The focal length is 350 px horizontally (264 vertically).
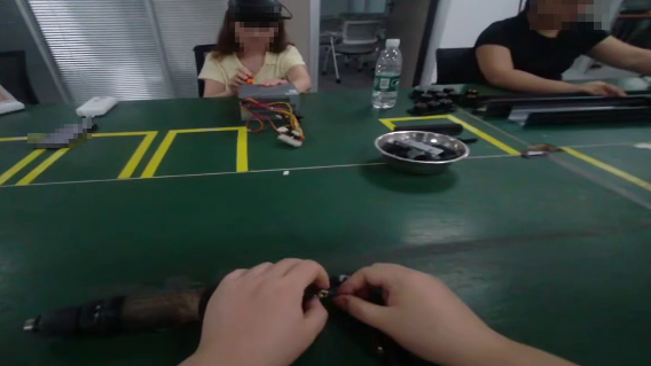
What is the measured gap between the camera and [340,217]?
52.8 cm

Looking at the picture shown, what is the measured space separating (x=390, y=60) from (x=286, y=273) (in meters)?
0.813

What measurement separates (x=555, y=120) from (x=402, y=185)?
51.9cm

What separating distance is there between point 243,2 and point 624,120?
1135 millimetres

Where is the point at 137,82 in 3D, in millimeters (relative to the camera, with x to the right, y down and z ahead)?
(-1611, -1141, 2804)

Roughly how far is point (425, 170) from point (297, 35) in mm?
2232

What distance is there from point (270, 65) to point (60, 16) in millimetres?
2362

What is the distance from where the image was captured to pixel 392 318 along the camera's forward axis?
31.7 cm

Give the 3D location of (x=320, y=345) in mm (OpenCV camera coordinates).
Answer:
(-6, 194, 335)

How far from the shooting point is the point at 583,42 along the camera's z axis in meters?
1.304

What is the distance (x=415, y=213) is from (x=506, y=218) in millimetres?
122

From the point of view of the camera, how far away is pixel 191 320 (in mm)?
317

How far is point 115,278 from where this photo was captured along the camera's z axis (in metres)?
0.394

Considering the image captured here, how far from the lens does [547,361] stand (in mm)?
272

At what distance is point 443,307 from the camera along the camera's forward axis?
12.05 inches

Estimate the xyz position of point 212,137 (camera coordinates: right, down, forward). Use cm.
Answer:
(-26.3, -13.9, 78.4)

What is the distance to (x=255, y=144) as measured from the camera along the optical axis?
74.4 centimetres

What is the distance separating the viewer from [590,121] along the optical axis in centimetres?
88.0
